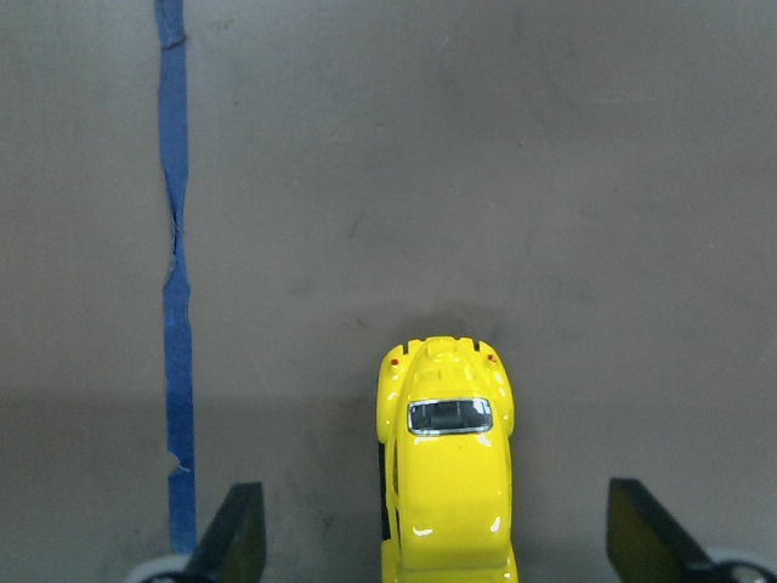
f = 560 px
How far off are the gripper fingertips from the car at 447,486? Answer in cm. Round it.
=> It measures 1 cm.
